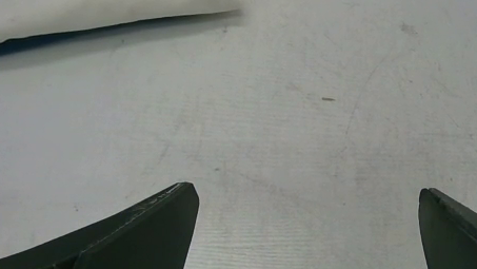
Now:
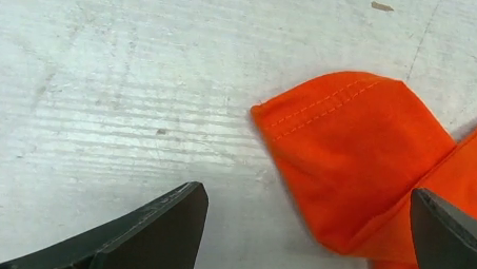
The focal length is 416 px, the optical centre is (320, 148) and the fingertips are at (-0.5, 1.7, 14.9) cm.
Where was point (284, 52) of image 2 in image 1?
[276, 127]
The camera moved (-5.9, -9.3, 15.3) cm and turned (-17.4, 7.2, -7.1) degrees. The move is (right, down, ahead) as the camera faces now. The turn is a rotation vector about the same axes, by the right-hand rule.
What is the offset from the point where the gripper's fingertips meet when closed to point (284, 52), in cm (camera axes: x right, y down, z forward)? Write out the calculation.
In image 1: (276, 127)
Lens distortion: small
Corrected for the turn = (276, 127) rotated by (17.4, -7.2, 7.1) degrees = (229, -17)
Parallax in y = -17 - 52 = -69 px
Pixels from centre = -17 - 148 = -165 px
Depth = (focal length * move down - pixels from centre * move ahead) / parallax = (416 * (-9.3) - (-165) * 15.3) / (-69) = (-3868.8 - (-2524.5)) / (-69) = -1344.3 / (-69) = 19.5 cm
Right of the camera = (x - centre x) * depth / focal length = (284 - 320) * 19.5 / 416 = -1.7 cm
Down from the camera = (y - centre y) * depth / focal length = (52 - 148) * 19.5 / 416 = -4.5 cm
Offset = (right, down, depth) - fingertips = (-1.7, -4.5, 19.5) - (-0.5, 1.7, 14.9) = (-1.2, -6.2, 4.6) cm
Would the fingertips close on that exact spot? no
